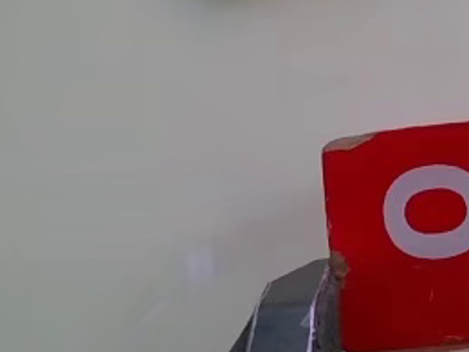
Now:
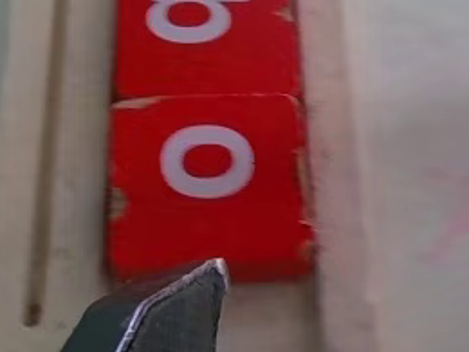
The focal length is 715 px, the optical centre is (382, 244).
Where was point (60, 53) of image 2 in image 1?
out of view
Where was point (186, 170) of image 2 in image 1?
moved
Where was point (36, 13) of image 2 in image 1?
out of view
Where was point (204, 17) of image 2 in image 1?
out of view
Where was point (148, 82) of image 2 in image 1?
out of view
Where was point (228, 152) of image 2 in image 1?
moved
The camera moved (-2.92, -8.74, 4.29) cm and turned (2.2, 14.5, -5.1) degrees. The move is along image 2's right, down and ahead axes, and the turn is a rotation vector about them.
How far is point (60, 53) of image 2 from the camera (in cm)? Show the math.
Match in image 1: out of view, so can't triangulate
Depth by eye ≈ 12.6 cm
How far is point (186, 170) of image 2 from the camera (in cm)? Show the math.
Match in image 1: it moved, so can't triangulate
Depth by eye ≈ 11.4 cm
